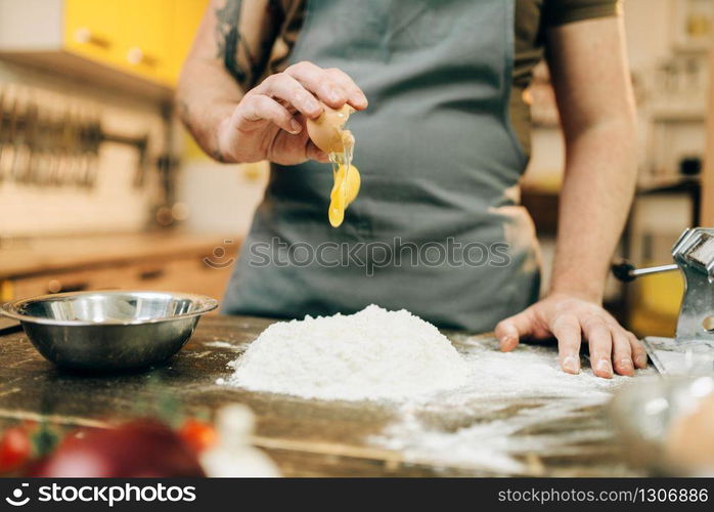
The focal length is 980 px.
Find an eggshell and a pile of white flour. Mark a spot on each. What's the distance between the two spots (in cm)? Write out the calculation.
Eggshell: pixel (330, 129), depth ≈ 102.5 cm
Pile of white flour: pixel (352, 358), depth ≈ 94.6 cm
Gap in the image plane ≈ 23.4 cm
Depth gap = 102.5 − 94.6 = 7.9 cm
Distance = √(gap in the image plane² + depth gap²) = √(23.4² + 7.9²) = 24.7 cm
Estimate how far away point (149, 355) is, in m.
0.955
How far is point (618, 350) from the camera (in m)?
1.035
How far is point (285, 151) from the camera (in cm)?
118.7
